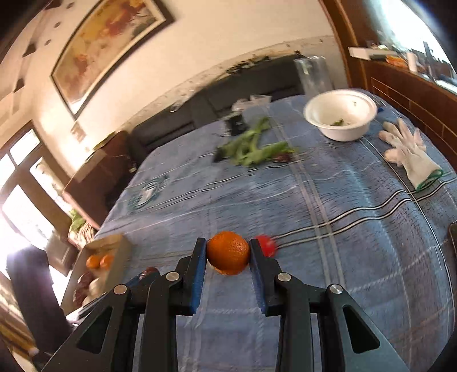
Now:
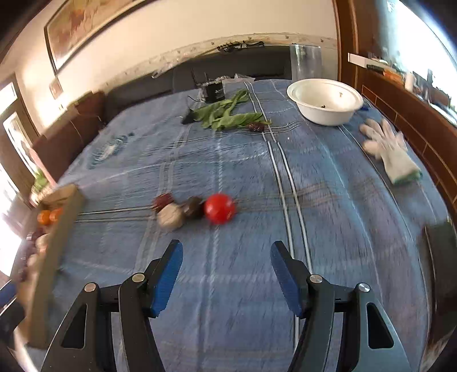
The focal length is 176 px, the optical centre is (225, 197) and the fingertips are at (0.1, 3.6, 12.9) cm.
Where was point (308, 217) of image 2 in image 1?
[339, 243]
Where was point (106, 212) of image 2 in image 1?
[157, 257]
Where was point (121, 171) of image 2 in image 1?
[164, 217]
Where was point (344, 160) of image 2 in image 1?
[369, 178]
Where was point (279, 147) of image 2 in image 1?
[307, 177]
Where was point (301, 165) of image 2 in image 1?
[330, 194]
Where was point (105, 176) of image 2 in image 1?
[149, 223]
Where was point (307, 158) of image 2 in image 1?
[334, 185]
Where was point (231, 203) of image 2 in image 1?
[272, 241]
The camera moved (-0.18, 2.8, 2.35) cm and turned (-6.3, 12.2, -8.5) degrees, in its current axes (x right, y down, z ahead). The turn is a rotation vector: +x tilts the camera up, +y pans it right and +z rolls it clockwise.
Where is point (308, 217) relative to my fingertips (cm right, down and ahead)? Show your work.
Same point in image 1: (339, 243)
Lens distortion: too large to triangulate
Depth ~ 16.4 cm
Right of the camera ~ 8.4 cm
Down from the camera ~ 2.0 cm
From the fingertips = (right, down, depth) - fingertips = (8.4, 2.0, 16.4) - (0.1, 3.6, 12.9) = (8.3, -1.6, 3.5) cm
Would closing now pinch that exact spot? no
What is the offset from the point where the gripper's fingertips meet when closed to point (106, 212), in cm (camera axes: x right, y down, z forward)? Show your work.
Same point in image 1: (157, 257)
Lens distortion: too large to triangulate
Depth ~ 22.3 cm
Right of the camera ~ -18.1 cm
Down from the camera ~ 2.2 cm
From the fingertips = (right, down, depth) - fingertips = (-18.1, 2.2, 22.3) - (0.1, 3.6, 12.9) = (-18.2, -1.4, 9.4) cm
Would closing now pinch that exact spot? no
